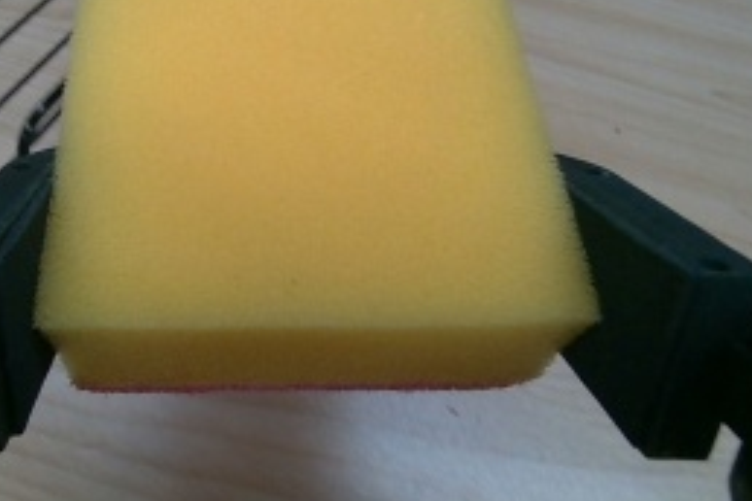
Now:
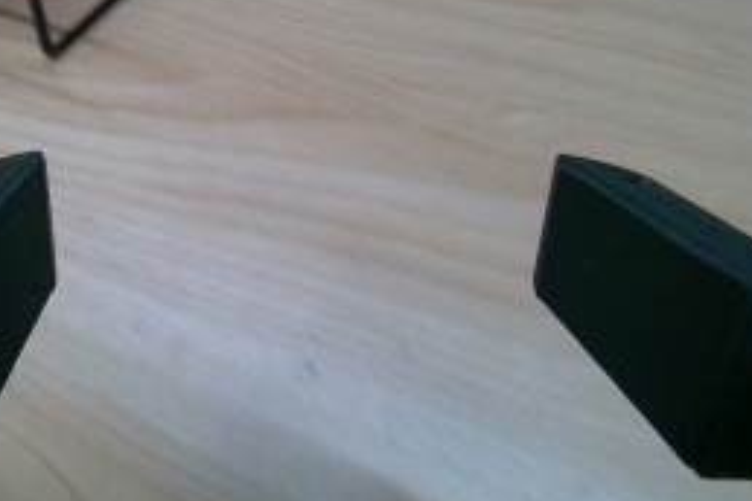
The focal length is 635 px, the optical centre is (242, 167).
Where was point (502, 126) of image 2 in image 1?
hidden
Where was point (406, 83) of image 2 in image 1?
hidden
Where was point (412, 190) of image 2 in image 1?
[426, 454]
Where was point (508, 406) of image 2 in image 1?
out of view
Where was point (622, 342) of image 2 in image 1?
on the gripper
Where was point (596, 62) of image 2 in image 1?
hidden
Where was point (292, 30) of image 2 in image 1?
hidden
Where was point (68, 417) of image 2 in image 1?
out of view
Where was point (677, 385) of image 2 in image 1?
on the gripper
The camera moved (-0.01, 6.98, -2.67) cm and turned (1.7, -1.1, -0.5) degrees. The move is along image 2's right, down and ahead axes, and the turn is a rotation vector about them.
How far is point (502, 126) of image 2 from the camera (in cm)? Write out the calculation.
In image 1: hidden, so can't triangulate
Depth by eye: about 19.9 cm
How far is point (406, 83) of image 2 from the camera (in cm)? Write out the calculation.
In image 1: hidden, so can't triangulate
Depth by eye: about 21.2 cm
